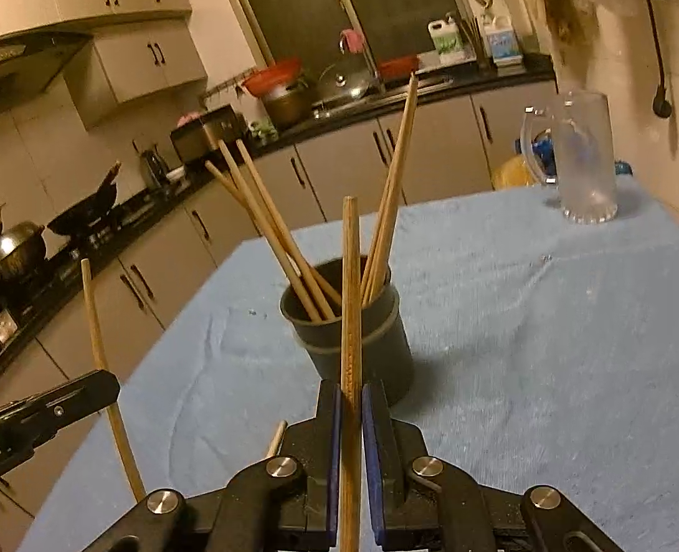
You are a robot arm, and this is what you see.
Q: Is point (636, 188) nearer to the point the photo was taken from than point (152, 90)? Answer yes or no.
A: Yes.
Q: What's the camera's distance to point (111, 53)?
A: Around 127 centimetres.
Q: dist point (152, 90) to point (271, 19)?
A: Around 77 centimetres.
Q: how far point (199, 256) from point (495, 456)
A: Around 137 centimetres.
Q: Okay, how far behind point (495, 456) does point (271, 19) sit?
A: Around 153 centimetres.
Q: Which of these two is further from the camera: point (506, 91), point (199, 256)?
A: Point (199, 256).
